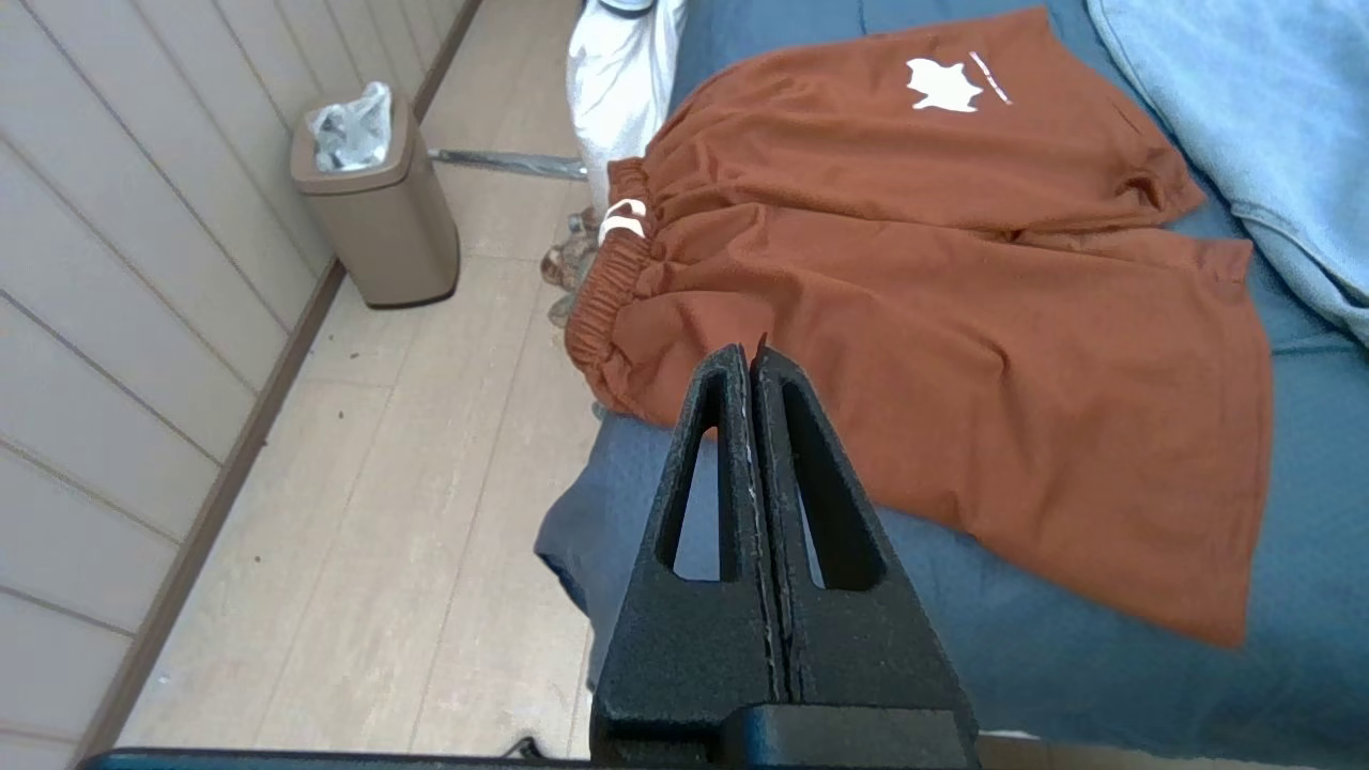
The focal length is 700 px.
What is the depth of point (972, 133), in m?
0.562
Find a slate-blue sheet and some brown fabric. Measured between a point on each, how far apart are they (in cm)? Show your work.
Slate-blue sheet: at (1076, 675), depth ≈ 42.0 cm
Brown fabric: at (1019, 333), depth ≈ 45.9 cm
Gap across the image ≈ 21.2 cm
Depth gap = 45.9 - 42.0 = 3.9 cm
Total distance = sqrt(gap across the image^2 + depth gap^2) = sqrt(21.2^2 + 3.9^2) = 21.6 cm
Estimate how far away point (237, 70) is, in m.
0.995
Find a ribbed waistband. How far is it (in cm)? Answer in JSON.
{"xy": [625, 252], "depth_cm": 51.8}
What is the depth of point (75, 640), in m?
0.893
